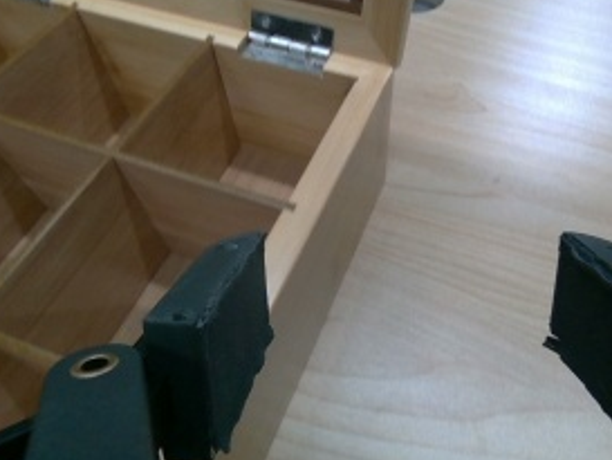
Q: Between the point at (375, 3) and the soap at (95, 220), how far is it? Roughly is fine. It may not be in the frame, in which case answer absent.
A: absent
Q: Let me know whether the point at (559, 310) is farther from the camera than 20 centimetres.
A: No
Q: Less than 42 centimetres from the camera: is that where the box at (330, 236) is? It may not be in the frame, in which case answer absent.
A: Yes
